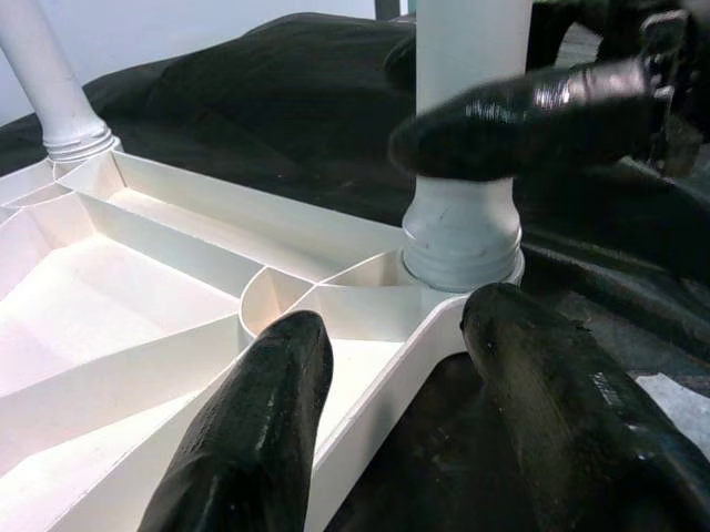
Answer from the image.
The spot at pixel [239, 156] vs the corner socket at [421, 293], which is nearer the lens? The nearer one is the corner socket at [421, 293].
